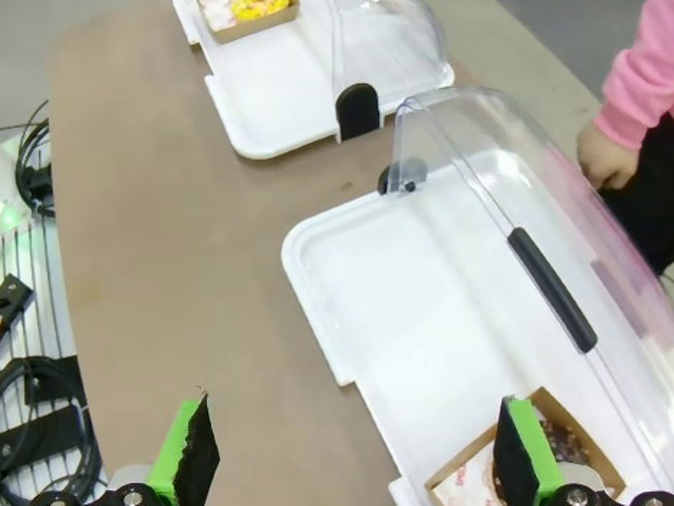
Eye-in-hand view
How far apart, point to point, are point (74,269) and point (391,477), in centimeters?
As the crow flies, point (74,269) to point (391,477) is 43.2 centimeters.
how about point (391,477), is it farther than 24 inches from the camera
No.
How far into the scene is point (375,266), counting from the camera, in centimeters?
Point (375,266) sits 54.3 centimeters from the camera.
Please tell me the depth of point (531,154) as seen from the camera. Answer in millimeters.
From where the picture was taken, point (531,154) is about 394 millimeters away.
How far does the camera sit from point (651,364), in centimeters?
From the lens, point (651,364) is about 28.6 centimeters away.
